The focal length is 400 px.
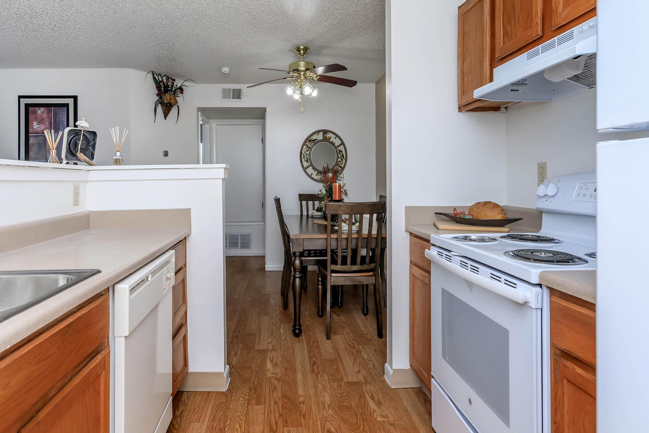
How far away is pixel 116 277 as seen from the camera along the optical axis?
3.85 ft

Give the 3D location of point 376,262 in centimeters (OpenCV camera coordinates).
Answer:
(39, 34, 297)

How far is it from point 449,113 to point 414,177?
42 cm

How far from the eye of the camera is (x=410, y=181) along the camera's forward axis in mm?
2274

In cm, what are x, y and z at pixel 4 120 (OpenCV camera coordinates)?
(-369, -111, 472)

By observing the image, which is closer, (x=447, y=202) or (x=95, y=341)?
(x=95, y=341)

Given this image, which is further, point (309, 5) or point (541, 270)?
point (309, 5)

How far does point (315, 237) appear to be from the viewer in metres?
3.08

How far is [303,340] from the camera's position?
2.93 meters

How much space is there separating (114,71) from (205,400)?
4048 millimetres

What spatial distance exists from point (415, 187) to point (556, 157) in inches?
28.4

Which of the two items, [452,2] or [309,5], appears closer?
[452,2]

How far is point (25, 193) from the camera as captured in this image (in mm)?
1698

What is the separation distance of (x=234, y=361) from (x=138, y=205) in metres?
1.14

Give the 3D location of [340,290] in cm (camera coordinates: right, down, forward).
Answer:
(15, 66, 362)

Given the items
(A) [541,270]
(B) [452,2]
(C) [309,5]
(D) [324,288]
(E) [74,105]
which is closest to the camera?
(A) [541,270]

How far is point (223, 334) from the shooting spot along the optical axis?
2.26 metres

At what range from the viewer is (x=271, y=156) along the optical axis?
527 centimetres

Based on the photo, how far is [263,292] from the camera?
14.0ft

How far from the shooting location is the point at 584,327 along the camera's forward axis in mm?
945

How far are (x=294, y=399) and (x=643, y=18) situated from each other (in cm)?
209

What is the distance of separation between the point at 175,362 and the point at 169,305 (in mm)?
374

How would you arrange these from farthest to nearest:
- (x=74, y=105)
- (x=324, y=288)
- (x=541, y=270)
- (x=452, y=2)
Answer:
(x=74, y=105) → (x=324, y=288) → (x=452, y=2) → (x=541, y=270)
